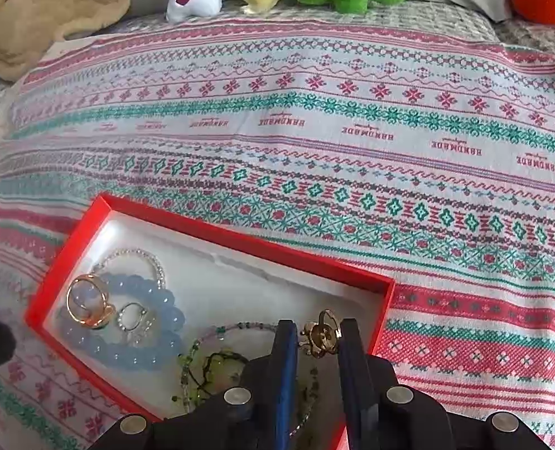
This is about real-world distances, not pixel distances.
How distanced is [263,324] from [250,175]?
12.5 cm

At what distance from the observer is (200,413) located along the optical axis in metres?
0.07

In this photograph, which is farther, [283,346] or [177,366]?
[177,366]

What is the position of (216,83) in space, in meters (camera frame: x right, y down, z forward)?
(-0.065, -0.145, 0.330)

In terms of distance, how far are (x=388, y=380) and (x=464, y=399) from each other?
0.09m

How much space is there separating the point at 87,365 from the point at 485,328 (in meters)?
0.21

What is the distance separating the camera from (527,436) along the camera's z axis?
52mm

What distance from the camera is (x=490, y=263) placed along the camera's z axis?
0.18 metres

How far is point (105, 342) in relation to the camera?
15.4 cm

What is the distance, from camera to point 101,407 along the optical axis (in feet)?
0.56

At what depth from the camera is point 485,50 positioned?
272 millimetres

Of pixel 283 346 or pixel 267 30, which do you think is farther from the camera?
pixel 267 30

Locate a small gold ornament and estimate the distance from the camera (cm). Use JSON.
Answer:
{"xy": [319, 340], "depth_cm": 12.2}

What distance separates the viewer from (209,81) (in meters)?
0.33

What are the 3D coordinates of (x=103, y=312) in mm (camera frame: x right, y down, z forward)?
(-95, 45, 164)

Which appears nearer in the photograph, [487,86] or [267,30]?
[487,86]

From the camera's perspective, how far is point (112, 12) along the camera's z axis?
1.852ft

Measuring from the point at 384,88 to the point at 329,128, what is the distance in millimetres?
67
